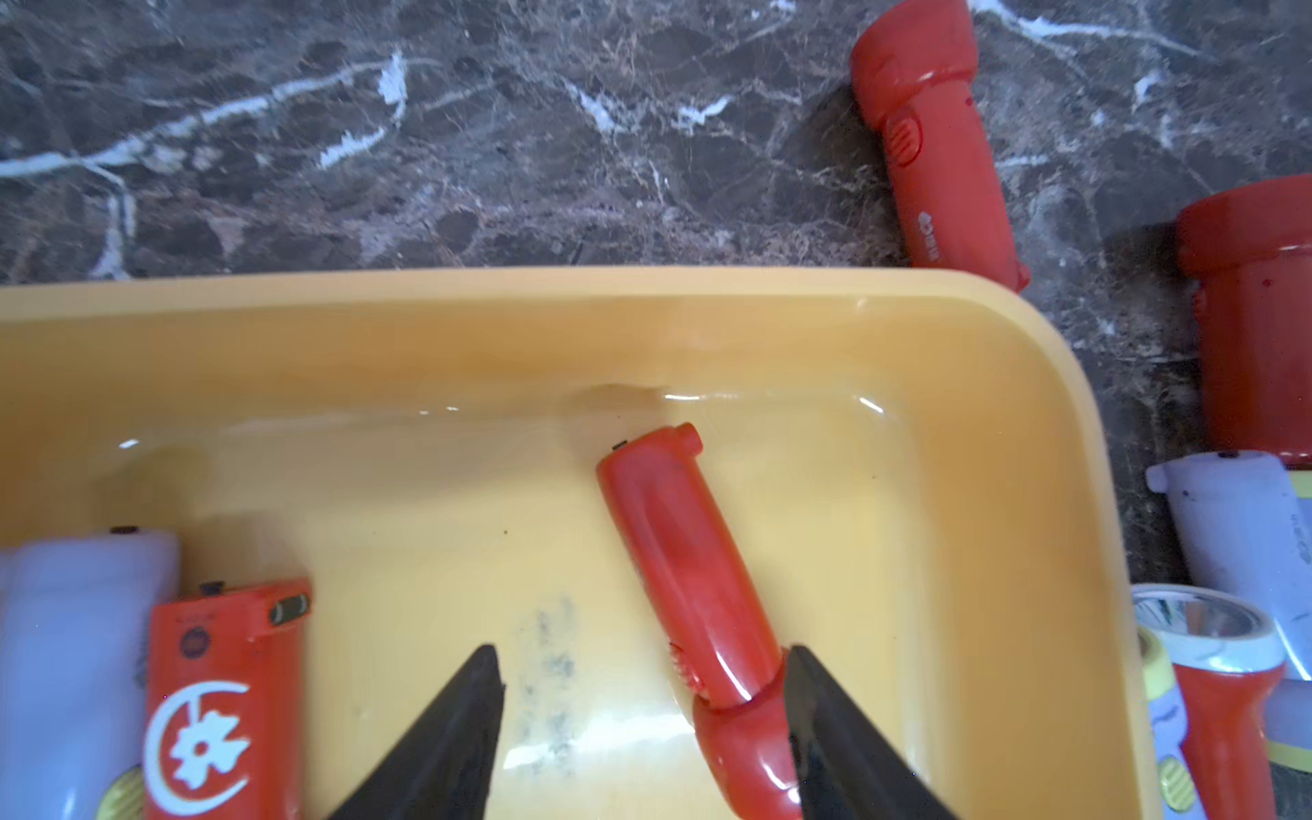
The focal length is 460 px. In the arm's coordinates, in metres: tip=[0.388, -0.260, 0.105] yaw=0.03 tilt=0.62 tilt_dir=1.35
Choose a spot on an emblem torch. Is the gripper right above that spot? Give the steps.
Emblem torch: at (221, 674)
Where the gripper would land: (605, 573)
Gap right in the picture ≈ -0.117 m
Gap up in the picture ≈ -0.018 m
Picture right, in the arm's axes = (cos(yaw), sin(yaw)) = (cos(0.03), sin(0.03)) = (1.000, 0.030)
Picture up, in the arm's axes = (-sin(yaw), cos(yaw)) = (-0.030, 1.000)
Move = gap right · picture right + gap up · picture up = -0.117 · (1.000, 0.030) + (-0.018) · (-0.030, 1.000) = (-0.116, -0.022) m
Target = tip + move = (0.388, -0.260) + (-0.116, -0.022) = (0.272, -0.282) m
Distance to move = √((-0.116)² + (-0.022)²) = 0.118 m
Lined up (within 0.02 m)? 0.118 ≥ 0.02, so no
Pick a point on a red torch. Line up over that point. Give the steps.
Red torch: at (689, 566)
Where the gripper would land: (605, 573)
Gap right in the picture ≈ 0.024 m
Gap up in the picture ≈ 0.007 m
Picture right, in the arm's axes = (cos(yaw), sin(yaw)) = (cos(0.03), sin(0.03)) = (1.000, 0.030)
Picture up, in the arm's axes = (-sin(yaw), cos(yaw)) = (-0.030, 1.000)
Move = gap right · picture right + gap up · picture up = 0.024 · (1.000, 0.030) + 0.007 · (-0.030, 1.000) = (0.024, 0.008) m
Target = tip + move = (0.388, -0.260) + (0.024, 0.008) = (0.412, -0.252) m
Distance to move = √(0.024² + 0.008²) = 0.025 m
Lined up already (within 0.02 m)? 0.025 ≥ 0.02, so no
